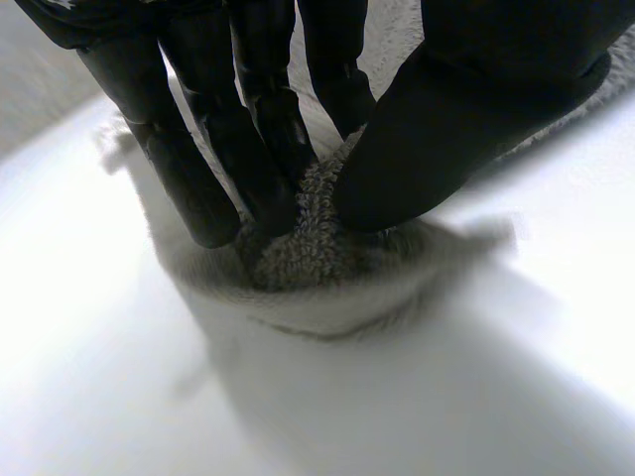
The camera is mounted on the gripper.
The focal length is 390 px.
viewer distance to point (44, 83):
52.5 cm
distance camera to point (94, 129):
44.1 cm
true distance point (44, 83) to point (94, 129):
16.9 cm
point (65, 345) depth:
17.9 cm
